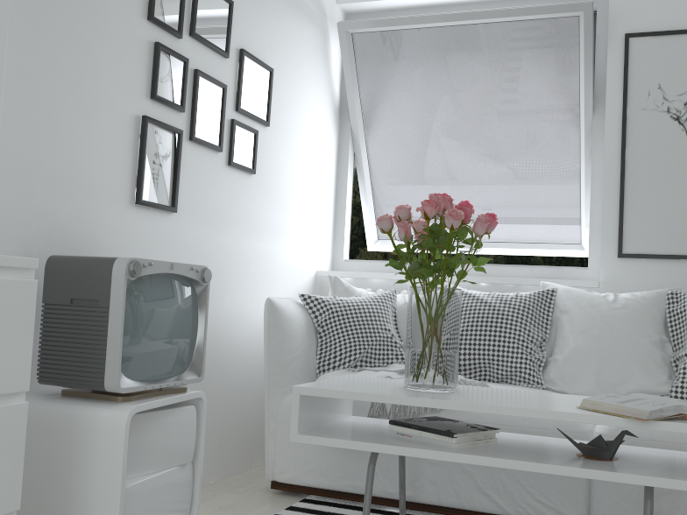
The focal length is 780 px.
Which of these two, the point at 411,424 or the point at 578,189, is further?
the point at 578,189

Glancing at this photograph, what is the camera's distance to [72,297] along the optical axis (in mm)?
2033

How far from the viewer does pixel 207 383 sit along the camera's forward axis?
3.12m

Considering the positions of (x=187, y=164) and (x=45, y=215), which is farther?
(x=187, y=164)

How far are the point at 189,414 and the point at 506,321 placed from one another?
5.02 feet

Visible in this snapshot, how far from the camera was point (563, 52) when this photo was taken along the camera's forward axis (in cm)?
380

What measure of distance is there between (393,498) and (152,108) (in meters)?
1.65

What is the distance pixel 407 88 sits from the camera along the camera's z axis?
416 centimetres

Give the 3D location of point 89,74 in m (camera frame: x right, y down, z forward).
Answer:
(-0.78, -0.57, 2.42)

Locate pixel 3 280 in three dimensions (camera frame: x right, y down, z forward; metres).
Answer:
(-0.67, 0.05, 1.55)

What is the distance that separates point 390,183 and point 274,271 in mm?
1098

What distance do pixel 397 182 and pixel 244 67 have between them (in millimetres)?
1385

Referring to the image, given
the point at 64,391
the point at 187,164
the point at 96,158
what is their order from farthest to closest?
the point at 187,164 → the point at 96,158 → the point at 64,391

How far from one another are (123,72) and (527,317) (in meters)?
1.88

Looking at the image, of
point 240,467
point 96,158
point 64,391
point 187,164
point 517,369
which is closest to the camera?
point 64,391

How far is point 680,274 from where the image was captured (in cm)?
353

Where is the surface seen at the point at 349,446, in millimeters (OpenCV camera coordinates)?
(16, 530, 2183)

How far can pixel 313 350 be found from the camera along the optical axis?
128 inches

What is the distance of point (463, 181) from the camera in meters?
4.28

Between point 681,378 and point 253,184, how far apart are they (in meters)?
1.92

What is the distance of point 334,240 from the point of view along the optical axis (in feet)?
14.1

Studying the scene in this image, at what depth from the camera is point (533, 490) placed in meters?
2.66
